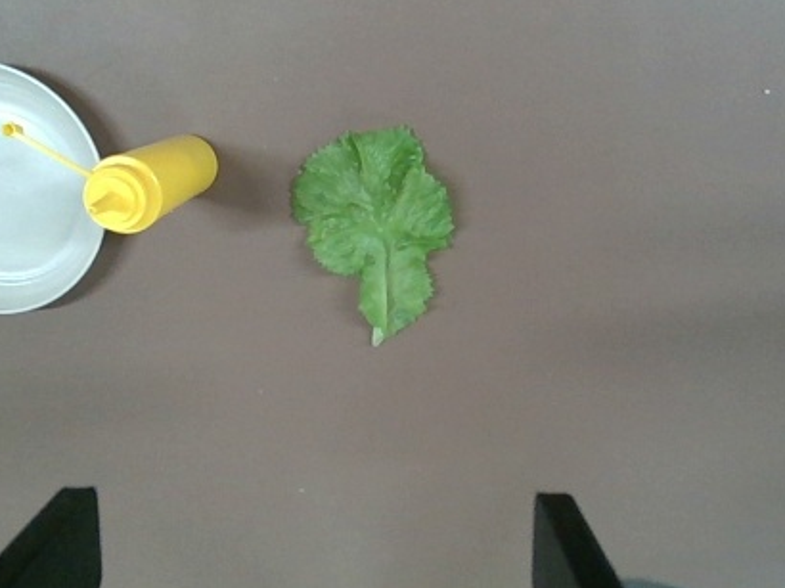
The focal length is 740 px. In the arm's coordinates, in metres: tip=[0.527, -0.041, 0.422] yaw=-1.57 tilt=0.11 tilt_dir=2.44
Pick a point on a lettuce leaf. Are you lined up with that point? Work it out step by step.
Lettuce leaf: at (370, 203)
Where the gripper would land: (389, 214)
Gap right in the picture ≈ -0.014 m
Gap up in the picture ≈ 0.007 m
Picture right, in the arm's axes = (cos(yaw), sin(yaw)) = (cos(-1.57), sin(-1.57)) = (0.001, -1.000)
Picture up, in the arm's axes = (-sin(yaw), cos(yaw)) = (1.000, 0.001)
Move = gap right × picture right + gap up × picture up = -0.014 × (0.001, -1.000) + 0.007 × (1.000, 0.001) = (0.007, 0.014) m
Goal = tip + move = (0.527, -0.041) + (0.007, 0.014) = (0.534, -0.027) m
Length of the move = √(0.007² + 0.014²) = 0.016 m
Lined up (within 0.02 m)? 0.016 < 0.02, so yes
